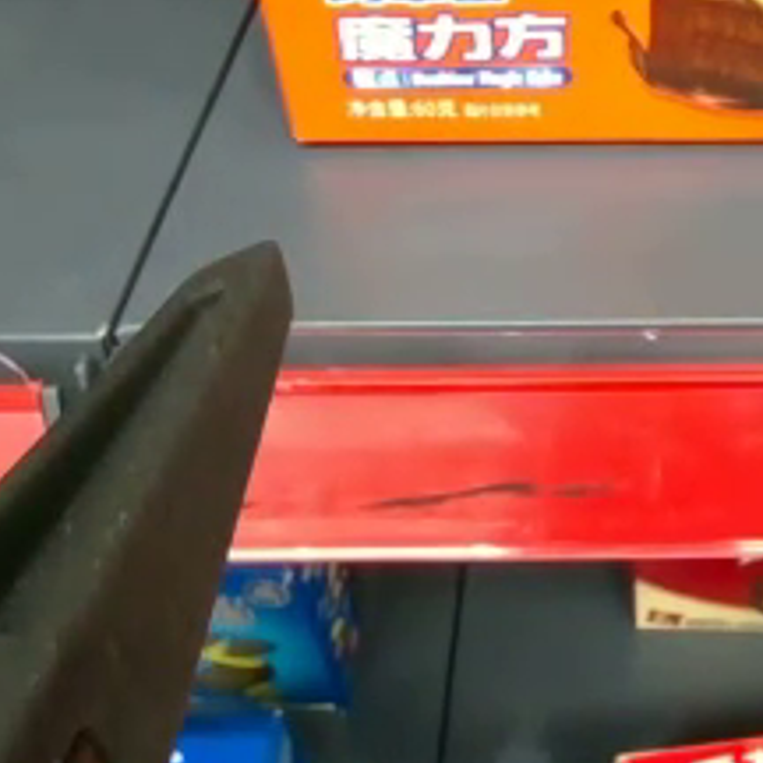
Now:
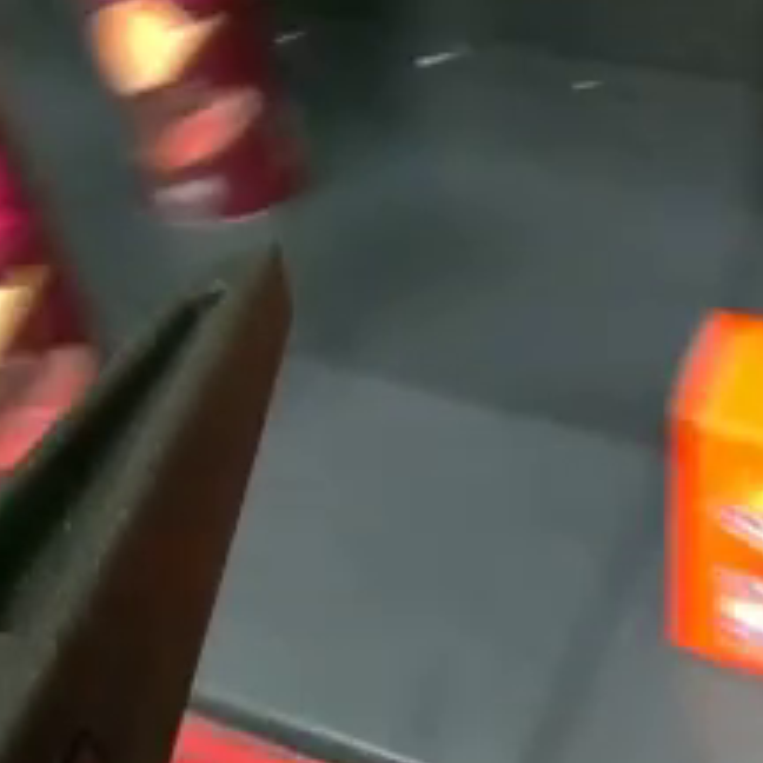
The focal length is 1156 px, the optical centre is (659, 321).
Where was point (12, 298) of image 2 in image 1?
out of view
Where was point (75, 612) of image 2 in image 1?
on the gripper
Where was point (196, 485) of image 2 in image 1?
on the gripper
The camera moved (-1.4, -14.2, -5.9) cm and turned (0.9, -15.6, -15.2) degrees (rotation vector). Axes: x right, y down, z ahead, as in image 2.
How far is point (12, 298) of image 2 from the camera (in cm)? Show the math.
In image 1: out of view, so can't triangulate
Depth ≈ 36.0 cm
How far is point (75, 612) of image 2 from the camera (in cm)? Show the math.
In image 1: it moves with the camera, so can't triangulate
Depth ≈ 7.7 cm
